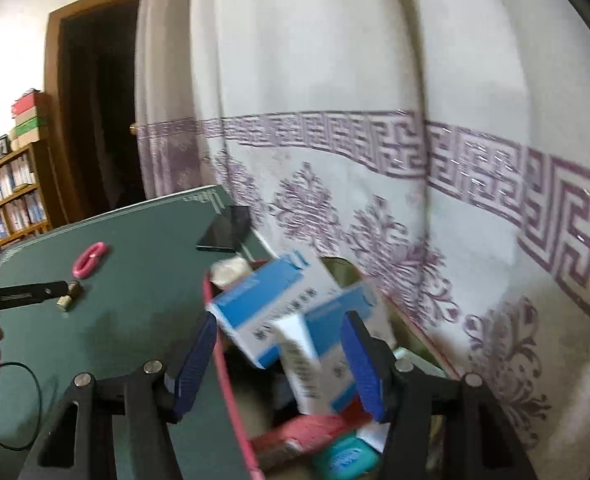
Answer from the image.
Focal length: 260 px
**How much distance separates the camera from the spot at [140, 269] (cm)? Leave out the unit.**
36.9

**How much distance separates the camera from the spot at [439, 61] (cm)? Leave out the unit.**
12.1

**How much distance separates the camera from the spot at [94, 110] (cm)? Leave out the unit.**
187.2

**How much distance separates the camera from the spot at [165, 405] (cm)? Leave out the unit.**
5.6

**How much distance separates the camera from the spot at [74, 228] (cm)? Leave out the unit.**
49.9

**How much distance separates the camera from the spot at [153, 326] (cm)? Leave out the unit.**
26.8

